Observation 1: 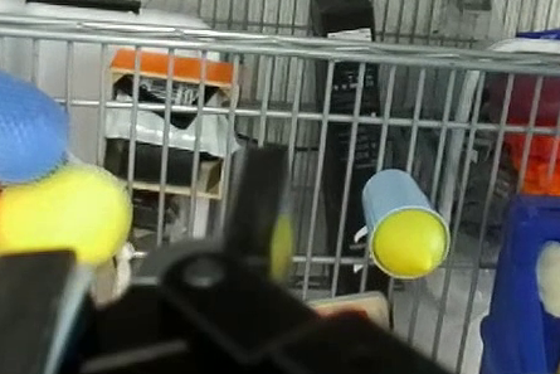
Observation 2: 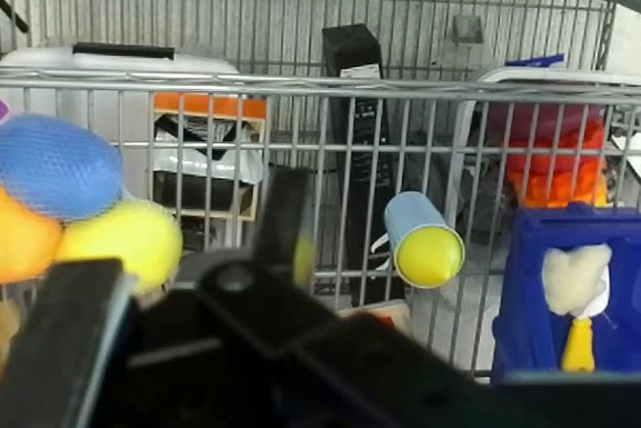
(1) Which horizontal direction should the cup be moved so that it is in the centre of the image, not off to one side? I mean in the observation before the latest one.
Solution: left
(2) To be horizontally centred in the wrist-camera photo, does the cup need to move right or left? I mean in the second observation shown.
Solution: left
